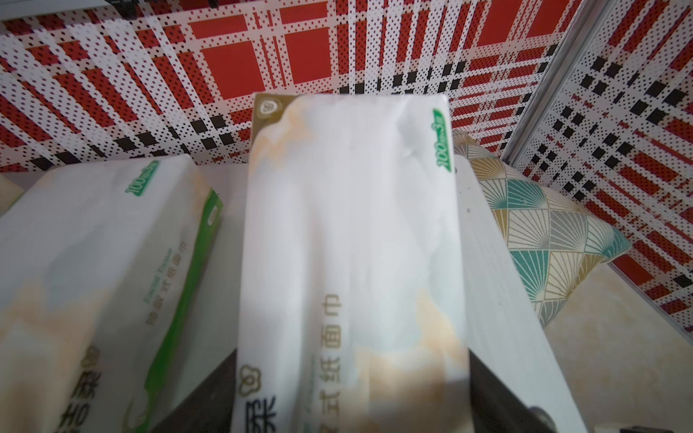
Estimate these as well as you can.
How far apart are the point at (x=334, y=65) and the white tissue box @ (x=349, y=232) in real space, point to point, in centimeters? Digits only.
41.2
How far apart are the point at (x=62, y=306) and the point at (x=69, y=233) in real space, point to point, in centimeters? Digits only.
3.6
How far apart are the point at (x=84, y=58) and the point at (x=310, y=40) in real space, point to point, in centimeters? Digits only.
28.3
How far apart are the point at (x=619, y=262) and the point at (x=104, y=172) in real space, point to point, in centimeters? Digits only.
89.3
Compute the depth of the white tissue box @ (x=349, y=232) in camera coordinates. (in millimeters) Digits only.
78
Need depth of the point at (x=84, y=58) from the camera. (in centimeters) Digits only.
29.4
